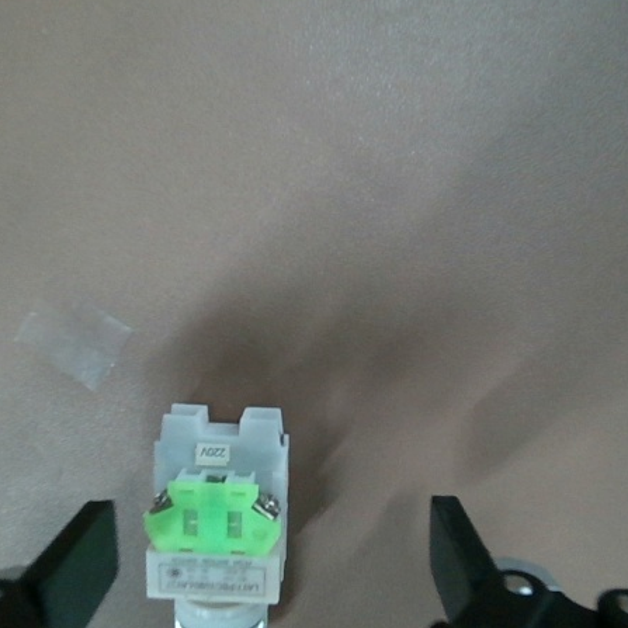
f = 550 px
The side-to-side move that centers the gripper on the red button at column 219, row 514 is 14 millimeters to the left.
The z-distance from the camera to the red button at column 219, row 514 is 146 millimeters.
